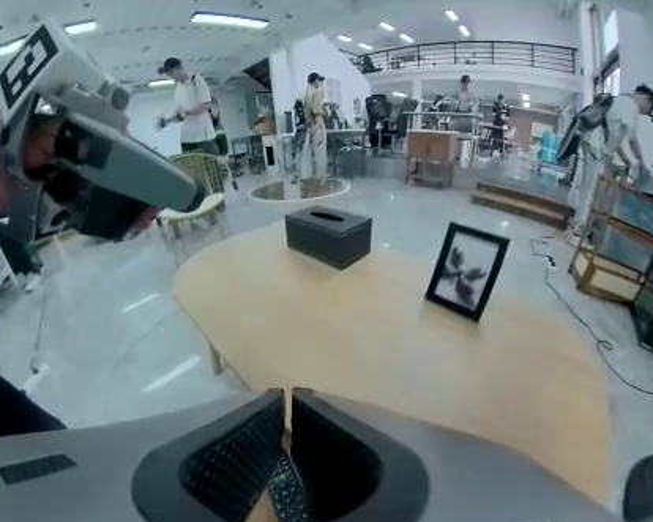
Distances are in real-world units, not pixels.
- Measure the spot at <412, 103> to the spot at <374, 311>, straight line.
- 170.6 inches
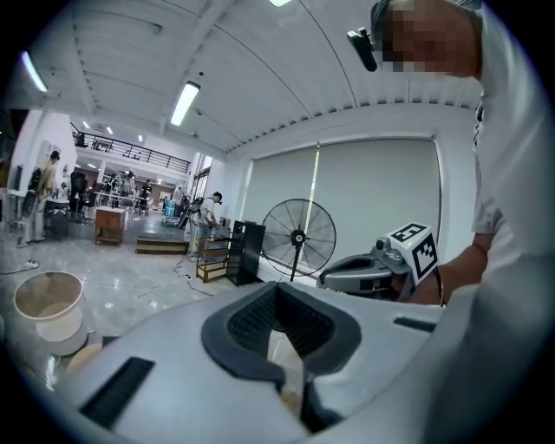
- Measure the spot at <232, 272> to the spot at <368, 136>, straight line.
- 118.8 inches
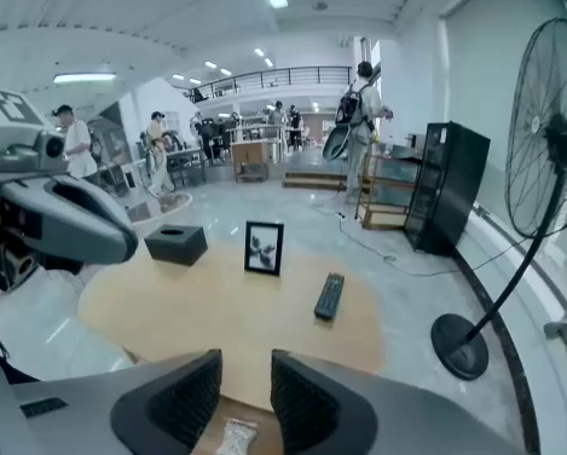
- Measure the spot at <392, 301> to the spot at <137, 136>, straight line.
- 233.0 inches
